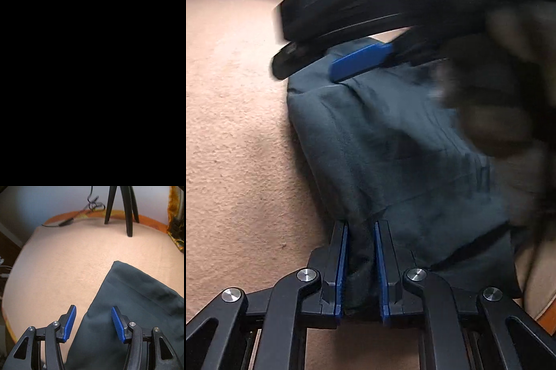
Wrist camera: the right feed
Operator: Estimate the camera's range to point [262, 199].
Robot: about 13.3 cm
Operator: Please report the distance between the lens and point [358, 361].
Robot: about 11.5 cm
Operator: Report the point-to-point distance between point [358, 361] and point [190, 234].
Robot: about 11.5 cm
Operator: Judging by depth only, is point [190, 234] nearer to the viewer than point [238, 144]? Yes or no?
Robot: yes
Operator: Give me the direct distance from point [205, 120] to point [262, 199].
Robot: about 7.1 cm
